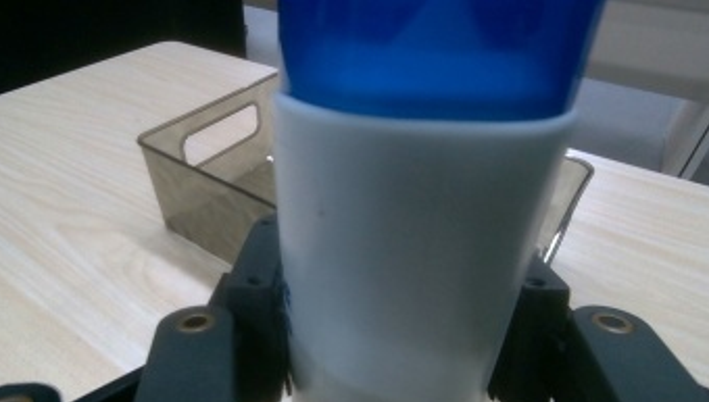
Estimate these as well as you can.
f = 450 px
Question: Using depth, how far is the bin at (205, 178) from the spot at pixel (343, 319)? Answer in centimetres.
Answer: 22.3 centimeters

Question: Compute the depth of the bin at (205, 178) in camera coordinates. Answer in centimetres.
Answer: 26.8 centimeters

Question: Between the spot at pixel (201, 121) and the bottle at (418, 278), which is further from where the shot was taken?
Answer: the spot at pixel (201, 121)

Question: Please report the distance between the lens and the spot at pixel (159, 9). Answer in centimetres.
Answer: 141.0 centimeters

